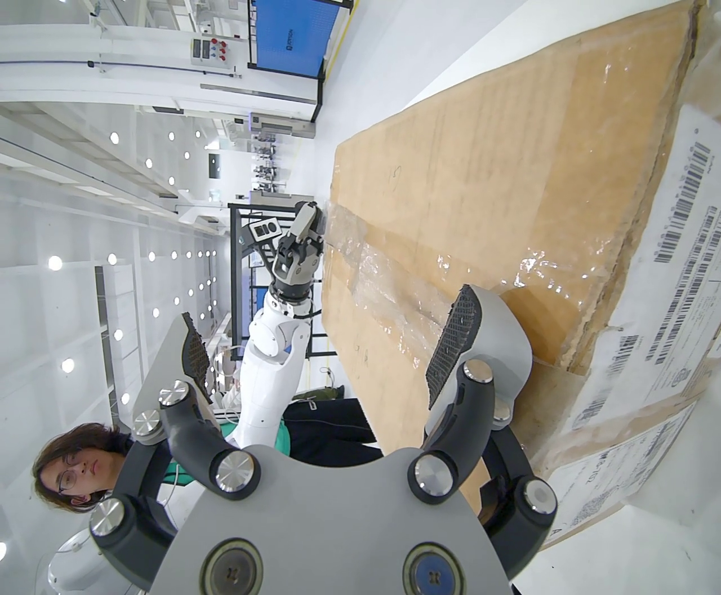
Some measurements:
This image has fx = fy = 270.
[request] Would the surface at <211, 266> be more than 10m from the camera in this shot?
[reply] no
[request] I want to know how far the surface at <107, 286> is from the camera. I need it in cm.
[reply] 432.2cm
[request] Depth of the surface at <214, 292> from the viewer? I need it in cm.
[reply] 655.6cm
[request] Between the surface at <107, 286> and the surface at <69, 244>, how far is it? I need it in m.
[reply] 0.924m
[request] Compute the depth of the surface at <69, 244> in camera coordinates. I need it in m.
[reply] 3.604m
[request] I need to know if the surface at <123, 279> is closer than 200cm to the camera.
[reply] no
